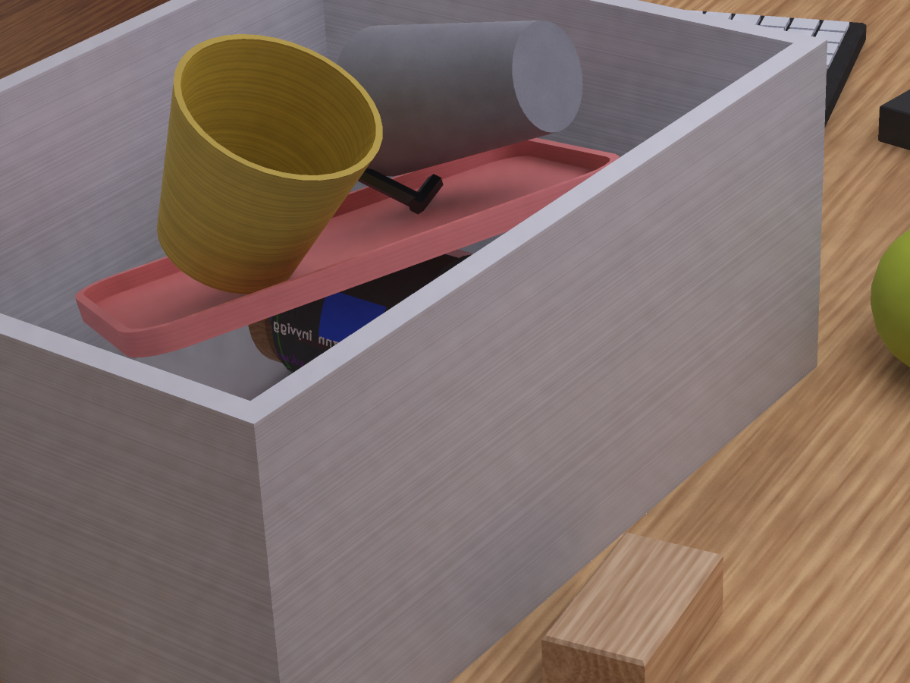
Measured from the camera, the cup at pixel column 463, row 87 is 103.1 centimeters away.
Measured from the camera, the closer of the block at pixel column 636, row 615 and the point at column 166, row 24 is the block at pixel column 636, row 615.
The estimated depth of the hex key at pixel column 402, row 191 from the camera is 108.1 centimeters.
